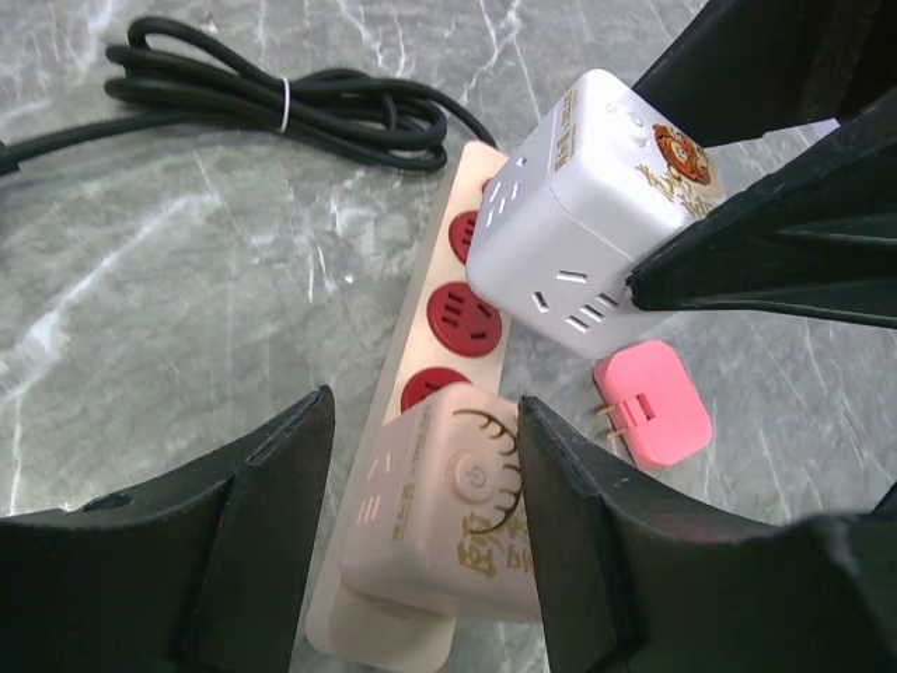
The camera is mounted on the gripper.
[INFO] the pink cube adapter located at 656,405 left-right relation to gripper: right
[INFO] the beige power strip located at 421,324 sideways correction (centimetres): left 0.6
